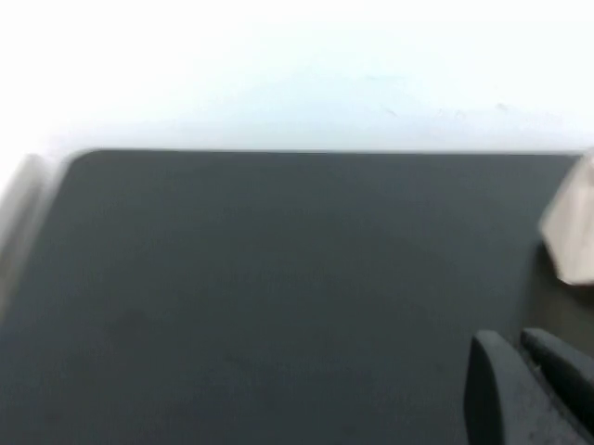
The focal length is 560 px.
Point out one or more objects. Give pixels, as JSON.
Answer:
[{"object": "pencil case", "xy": [574, 233]}]

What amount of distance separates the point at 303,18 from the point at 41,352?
1.195ft

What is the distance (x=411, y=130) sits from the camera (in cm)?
59.6

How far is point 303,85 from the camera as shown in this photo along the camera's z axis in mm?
567

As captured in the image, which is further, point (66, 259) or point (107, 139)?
point (107, 139)

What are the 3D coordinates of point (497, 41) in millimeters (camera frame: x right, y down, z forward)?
(195, -180, 538)

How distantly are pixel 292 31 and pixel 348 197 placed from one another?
0.17m

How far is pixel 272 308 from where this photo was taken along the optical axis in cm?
43.0

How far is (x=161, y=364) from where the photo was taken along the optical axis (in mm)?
380

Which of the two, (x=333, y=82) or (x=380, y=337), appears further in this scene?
(x=333, y=82)

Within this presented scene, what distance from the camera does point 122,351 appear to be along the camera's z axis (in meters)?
0.39

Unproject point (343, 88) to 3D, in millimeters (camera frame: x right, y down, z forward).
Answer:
(51, -143, 568)

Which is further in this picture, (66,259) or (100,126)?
(100,126)

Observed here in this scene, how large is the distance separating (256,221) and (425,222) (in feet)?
0.51

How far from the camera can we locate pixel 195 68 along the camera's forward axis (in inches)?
21.95

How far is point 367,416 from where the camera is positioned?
354mm

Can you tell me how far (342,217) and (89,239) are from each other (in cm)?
22.6

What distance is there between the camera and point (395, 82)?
563 mm
